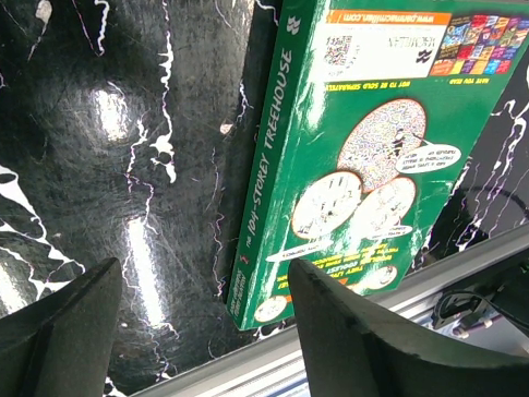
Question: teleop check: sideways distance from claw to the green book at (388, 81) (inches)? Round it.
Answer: That's 3 inches to the right.

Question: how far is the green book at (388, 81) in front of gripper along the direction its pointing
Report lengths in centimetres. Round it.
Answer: About 9 centimetres.

